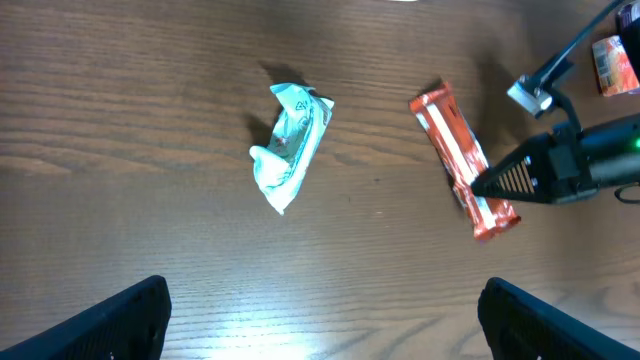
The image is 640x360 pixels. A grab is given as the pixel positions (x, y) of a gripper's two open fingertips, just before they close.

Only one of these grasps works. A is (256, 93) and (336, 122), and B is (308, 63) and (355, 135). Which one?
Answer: A

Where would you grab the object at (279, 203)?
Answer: [[238, 154], [327, 143]]

